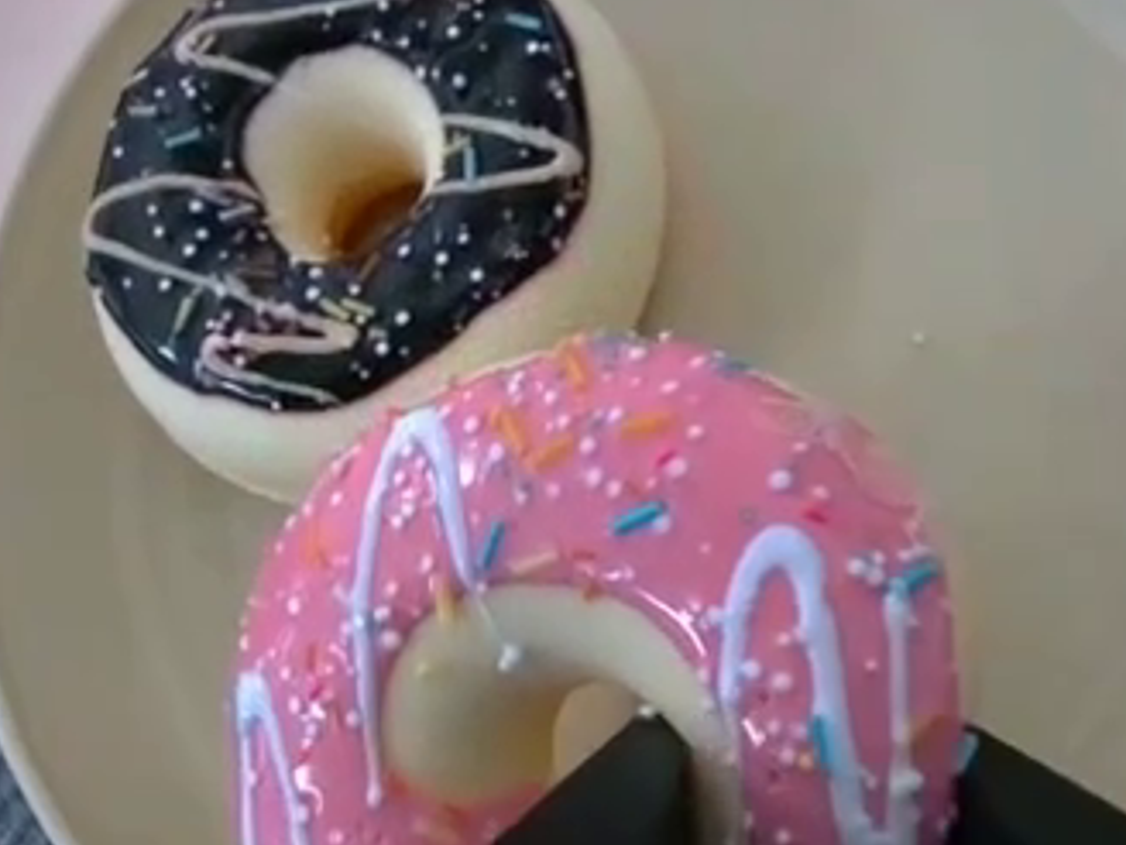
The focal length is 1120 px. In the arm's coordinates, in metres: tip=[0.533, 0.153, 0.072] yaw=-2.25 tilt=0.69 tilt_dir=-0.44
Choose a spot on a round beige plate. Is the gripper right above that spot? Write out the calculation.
Round beige plate: pixel (1065, 231)
Spot straight below the gripper: (824, 766)
Offset right in the picture ≈ 0.032 m
Offset up in the picture ≈ 0.076 m
Picture right, in the arm's axes = (cos(yaw), sin(yaw)) = (cos(-2.25), sin(-2.25)) = (-0.628, -0.778)
Picture up, in the arm's axes = (-sin(yaw), cos(yaw)) = (0.778, -0.628)
Move = offset right × picture right + offset up × picture up = 0.032 × (-0.628, -0.778) + 0.076 × (0.778, -0.628) = (0.039, -0.073) m
Target = tip + move = (0.533, 0.153) + (0.039, -0.073) = (0.572, 0.080) m
Length of the move = √(0.039² + (-0.073)²) = 0.083 m
Lined up (within 0.02 m)? 0.083 ≥ 0.02, so no
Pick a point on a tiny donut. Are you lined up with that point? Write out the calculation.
Tiny donut: pixel (386, 273)
Spot straight below the gripper: (824, 766)
Offset right in the picture ≈ -0.054 m
Offset up in the picture ≈ 0.063 m
Picture right, in the arm's axes = (cos(yaw), sin(yaw)) = (cos(-2.25), sin(-2.25)) = (-0.628, -0.778)
Picture up, in the arm's axes = (-sin(yaw), cos(yaw)) = (0.778, -0.628)
Move = offset right × picture right + offset up × picture up = -0.054 × (-0.628, -0.778) + 0.063 × (0.778, -0.628) = (0.083, 0.002) m
Target = tip + move = (0.533, 0.153) + (0.083, 0.002) = (0.616, 0.155) m
Length of the move = √(0.083² + 0.002²) = 0.083 m
Lined up (within 0.02 m)? 0.083 ≥ 0.02, so no
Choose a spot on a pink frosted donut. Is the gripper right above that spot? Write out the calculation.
Pink frosted donut: pixel (623, 523)
Spot straight below the gripper: (824, 766)
Offset right in the picture ≈ -0.014 m
Offset up in the picture ≈ 0.017 m
Picture right, in the arm's axes = (cos(yaw), sin(yaw)) = (cos(-2.25), sin(-2.25)) = (-0.628, -0.778)
Picture up, in the arm's axes = (-sin(yaw), cos(yaw)) = (0.778, -0.628)
Move = offset right × picture right + offset up × picture up = -0.014 × (-0.628, -0.778) + 0.017 × (0.778, -0.628) = (0.022, 0.000) m
Target = tip + move = (0.533, 0.153) + (0.022, 0.000) = (0.555, 0.153) m
Length of the move = √(0.022² + 0.000²) = 0.022 m
Lined up (within 0.02 m)? 0.022 ≥ 0.02, so no
